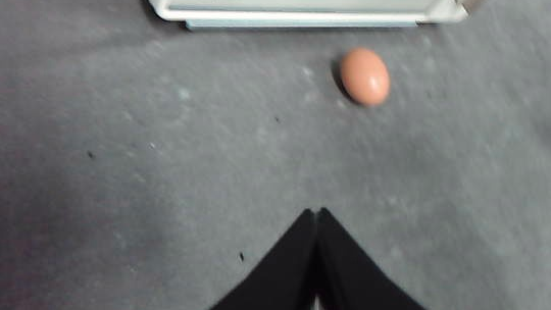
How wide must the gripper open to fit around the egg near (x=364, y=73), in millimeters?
48 millimeters, roughly.
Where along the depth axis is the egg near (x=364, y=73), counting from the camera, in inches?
Maybe 17.5 inches.
